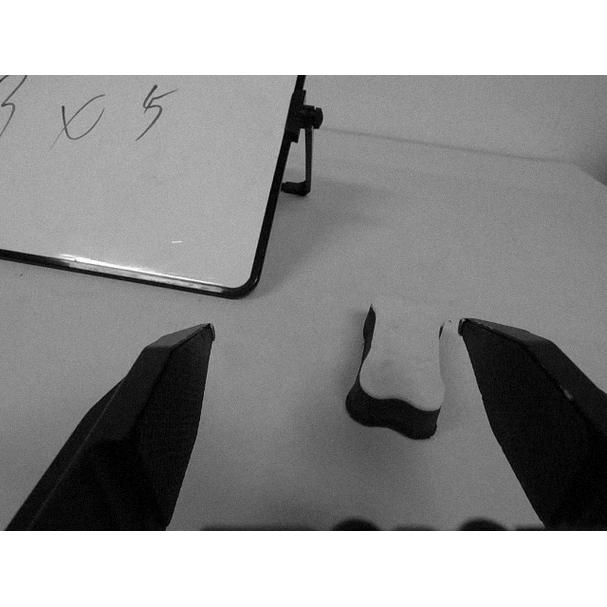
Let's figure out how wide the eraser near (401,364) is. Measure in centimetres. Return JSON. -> {"estimate_cm": 3.8}
